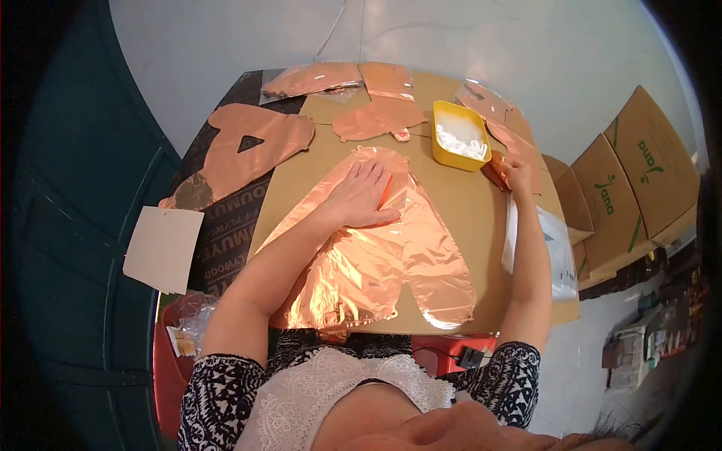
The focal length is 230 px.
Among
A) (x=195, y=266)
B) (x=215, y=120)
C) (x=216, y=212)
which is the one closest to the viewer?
(x=195, y=266)

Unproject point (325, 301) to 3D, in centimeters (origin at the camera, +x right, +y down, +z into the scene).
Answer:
(-6.4, 12.3, 35.2)

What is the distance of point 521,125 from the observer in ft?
1.955

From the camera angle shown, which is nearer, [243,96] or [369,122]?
[369,122]

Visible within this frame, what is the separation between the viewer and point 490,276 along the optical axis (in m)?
0.392

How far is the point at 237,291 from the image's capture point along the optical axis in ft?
0.871

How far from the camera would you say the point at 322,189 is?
441 millimetres

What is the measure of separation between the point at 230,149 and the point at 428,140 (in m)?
0.500

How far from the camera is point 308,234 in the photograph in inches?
13.47

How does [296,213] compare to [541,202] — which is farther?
[541,202]

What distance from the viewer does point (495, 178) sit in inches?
19.05

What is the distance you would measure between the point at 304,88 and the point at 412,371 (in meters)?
0.722

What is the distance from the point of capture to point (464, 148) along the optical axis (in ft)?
1.496

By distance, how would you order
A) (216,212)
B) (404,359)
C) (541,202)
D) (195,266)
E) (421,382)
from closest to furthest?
(421,382), (404,359), (195,266), (216,212), (541,202)

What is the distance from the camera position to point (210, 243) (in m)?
0.386

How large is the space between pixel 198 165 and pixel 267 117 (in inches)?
8.92

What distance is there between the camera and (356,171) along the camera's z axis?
456 millimetres

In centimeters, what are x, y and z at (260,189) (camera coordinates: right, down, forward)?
(-21.8, -7.3, 44.4)

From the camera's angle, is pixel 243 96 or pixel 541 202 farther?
pixel 243 96

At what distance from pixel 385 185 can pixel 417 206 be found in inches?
2.92

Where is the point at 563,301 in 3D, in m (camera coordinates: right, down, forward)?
(0.464, 0.181, 0.366)

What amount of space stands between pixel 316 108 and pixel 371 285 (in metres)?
0.463

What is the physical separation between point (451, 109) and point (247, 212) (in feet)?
1.760
